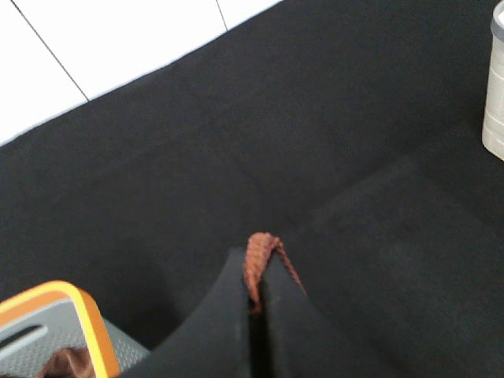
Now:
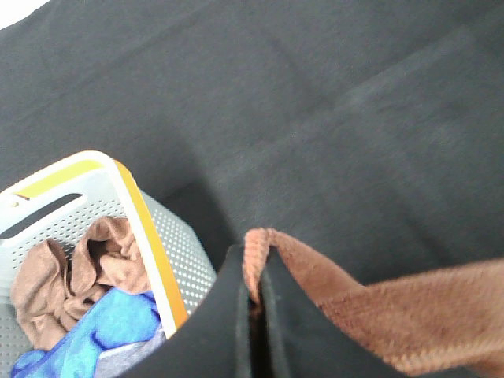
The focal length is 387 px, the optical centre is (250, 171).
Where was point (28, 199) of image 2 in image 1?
out of view
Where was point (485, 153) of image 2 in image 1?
[439, 272]
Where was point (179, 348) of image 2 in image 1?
on the gripper
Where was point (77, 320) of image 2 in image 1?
out of view
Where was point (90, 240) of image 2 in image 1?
[47, 375]
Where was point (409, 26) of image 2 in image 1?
[359, 154]
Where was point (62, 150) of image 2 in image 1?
[28, 274]
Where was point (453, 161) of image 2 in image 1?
[411, 279]
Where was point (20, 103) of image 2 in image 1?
out of view
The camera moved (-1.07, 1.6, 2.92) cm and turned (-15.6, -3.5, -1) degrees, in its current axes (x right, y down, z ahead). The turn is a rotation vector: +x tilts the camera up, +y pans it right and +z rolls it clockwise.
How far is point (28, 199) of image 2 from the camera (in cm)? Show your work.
Same point in image 1: out of view, so can't triangulate
Depth ≈ 41.2 cm
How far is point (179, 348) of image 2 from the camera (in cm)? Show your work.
Same point in image 1: it moves with the camera, so can't triangulate
Depth ≈ 6.7 cm
